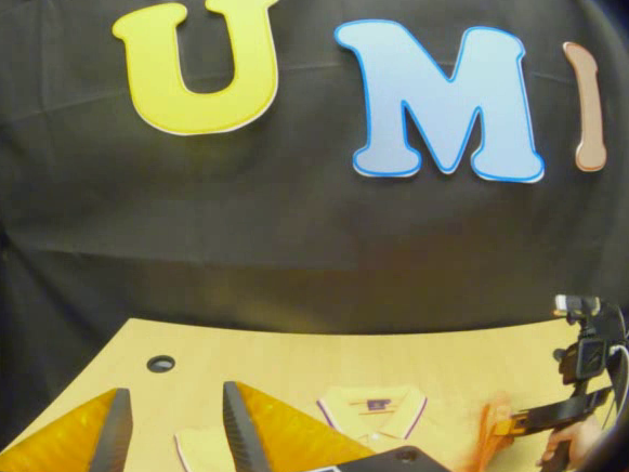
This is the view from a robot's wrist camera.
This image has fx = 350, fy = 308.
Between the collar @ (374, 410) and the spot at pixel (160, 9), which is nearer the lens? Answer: The collar @ (374, 410)
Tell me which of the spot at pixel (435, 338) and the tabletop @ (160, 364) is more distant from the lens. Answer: The spot at pixel (435, 338)
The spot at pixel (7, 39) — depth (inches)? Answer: Around 26.2 inches
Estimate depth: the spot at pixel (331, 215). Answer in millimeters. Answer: Around 688 millimeters
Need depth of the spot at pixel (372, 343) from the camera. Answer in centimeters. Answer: Around 72.9 centimeters
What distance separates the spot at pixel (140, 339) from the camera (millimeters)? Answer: Around 679 millimeters
